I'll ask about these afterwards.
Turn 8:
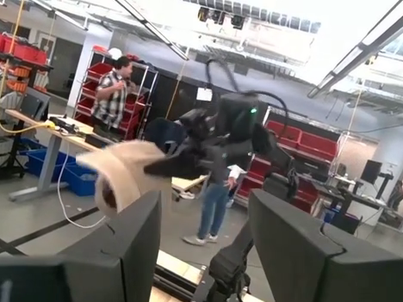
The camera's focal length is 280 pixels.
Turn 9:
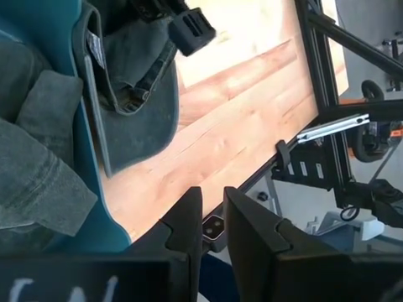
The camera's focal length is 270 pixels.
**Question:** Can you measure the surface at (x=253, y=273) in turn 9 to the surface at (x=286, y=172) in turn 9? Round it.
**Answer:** Somewhere around 3 feet.

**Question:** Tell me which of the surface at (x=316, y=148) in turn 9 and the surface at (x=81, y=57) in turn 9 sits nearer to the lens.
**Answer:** The nearer one is the surface at (x=81, y=57) in turn 9.

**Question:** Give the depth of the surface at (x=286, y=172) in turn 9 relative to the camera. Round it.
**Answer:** I'd estimate 3 feet.

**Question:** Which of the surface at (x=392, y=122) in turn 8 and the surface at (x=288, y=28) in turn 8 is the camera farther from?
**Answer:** The surface at (x=392, y=122) in turn 8 is the more distant one.

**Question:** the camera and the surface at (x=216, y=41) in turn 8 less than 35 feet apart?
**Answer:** Yes.

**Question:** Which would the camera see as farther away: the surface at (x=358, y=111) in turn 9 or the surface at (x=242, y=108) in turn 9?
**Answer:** The surface at (x=358, y=111) in turn 9 is the farther one.

